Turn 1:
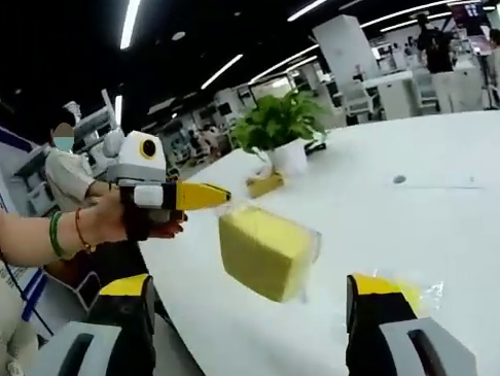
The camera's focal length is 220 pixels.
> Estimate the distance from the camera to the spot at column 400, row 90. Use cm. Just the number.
220.8
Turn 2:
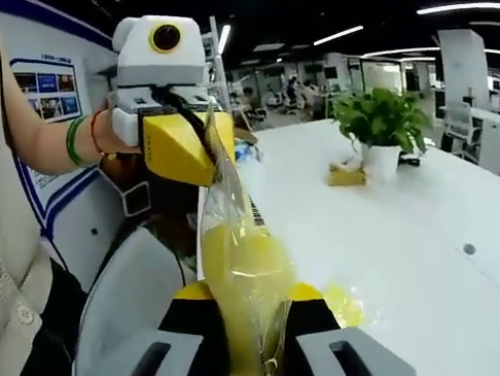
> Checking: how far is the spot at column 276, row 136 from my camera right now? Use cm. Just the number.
155.6
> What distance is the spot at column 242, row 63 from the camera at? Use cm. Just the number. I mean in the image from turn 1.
506.4
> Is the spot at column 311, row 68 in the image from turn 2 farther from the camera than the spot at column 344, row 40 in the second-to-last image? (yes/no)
Yes.
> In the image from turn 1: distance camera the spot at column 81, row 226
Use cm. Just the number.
23.9
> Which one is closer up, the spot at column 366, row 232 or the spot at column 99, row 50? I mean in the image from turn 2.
spot at column 366, row 232
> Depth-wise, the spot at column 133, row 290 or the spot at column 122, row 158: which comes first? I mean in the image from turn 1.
spot at column 133, row 290
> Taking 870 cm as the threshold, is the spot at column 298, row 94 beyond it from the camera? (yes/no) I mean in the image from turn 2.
No.
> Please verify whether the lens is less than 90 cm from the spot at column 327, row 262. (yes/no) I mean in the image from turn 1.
Yes.
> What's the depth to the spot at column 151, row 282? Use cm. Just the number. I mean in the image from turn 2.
35.0
